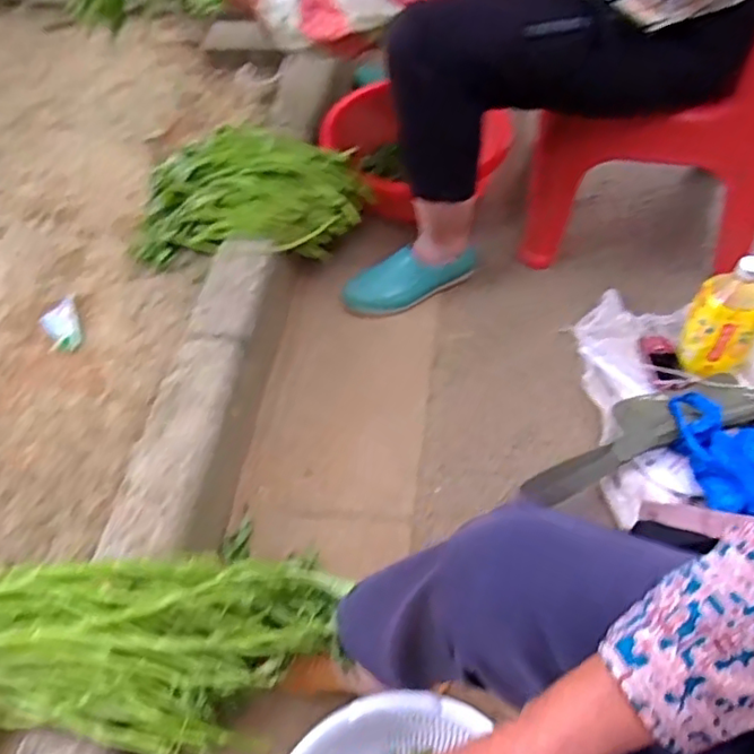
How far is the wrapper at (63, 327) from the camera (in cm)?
107.9
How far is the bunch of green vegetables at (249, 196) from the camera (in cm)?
113.6
